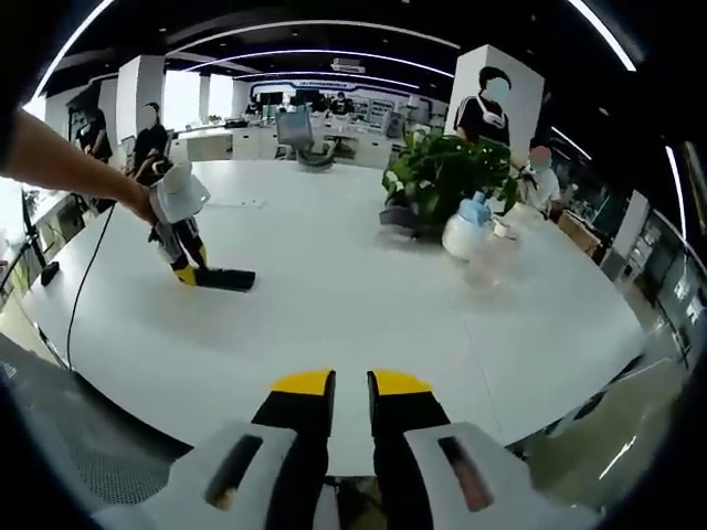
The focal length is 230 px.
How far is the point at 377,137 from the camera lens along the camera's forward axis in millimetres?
2564

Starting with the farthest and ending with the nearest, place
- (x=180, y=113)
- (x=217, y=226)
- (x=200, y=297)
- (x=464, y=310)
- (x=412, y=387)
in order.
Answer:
1. (x=180, y=113)
2. (x=217, y=226)
3. (x=464, y=310)
4. (x=200, y=297)
5. (x=412, y=387)

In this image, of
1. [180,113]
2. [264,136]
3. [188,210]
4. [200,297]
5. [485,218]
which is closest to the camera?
[188,210]

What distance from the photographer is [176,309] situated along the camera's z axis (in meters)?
0.293

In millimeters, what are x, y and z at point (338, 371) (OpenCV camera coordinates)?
(-16, 132, 270)

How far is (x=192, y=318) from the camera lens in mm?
290

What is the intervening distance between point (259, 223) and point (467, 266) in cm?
50.0

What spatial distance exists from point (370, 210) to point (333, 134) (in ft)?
7.663

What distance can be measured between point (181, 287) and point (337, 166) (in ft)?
3.135

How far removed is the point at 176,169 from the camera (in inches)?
8.63

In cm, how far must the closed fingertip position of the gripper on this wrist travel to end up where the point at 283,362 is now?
18.4

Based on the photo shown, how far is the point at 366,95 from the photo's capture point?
3.892m

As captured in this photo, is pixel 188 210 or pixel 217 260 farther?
pixel 217 260

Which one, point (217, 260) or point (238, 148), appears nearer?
point (217, 260)

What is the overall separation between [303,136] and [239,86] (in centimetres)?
371.0

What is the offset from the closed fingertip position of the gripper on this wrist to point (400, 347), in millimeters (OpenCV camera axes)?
(58, 60, 183)

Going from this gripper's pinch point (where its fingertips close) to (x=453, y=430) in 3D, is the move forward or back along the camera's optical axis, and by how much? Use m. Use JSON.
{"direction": "back", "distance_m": 0.069}

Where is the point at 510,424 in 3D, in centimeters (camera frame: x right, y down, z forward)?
(22.0, 21.9, 20.7)

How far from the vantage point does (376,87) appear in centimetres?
377.0

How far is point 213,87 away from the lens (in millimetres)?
3410

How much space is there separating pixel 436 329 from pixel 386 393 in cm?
28.3

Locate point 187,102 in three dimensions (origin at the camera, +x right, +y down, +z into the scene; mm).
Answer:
(-3600, -3589, 3168)

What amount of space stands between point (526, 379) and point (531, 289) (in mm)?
295

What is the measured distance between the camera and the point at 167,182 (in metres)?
0.216

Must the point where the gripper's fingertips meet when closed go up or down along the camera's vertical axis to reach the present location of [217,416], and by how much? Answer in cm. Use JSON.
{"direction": "down", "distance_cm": 11.5}

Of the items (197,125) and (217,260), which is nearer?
(217,260)

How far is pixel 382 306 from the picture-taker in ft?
1.222
